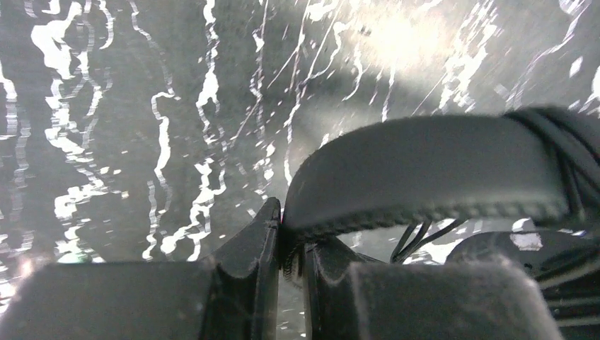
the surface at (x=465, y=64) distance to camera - 22 centimeters
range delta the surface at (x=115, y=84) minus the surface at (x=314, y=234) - 15 centimeters
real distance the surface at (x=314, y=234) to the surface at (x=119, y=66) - 23 centimeters
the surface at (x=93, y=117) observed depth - 26 centimeters
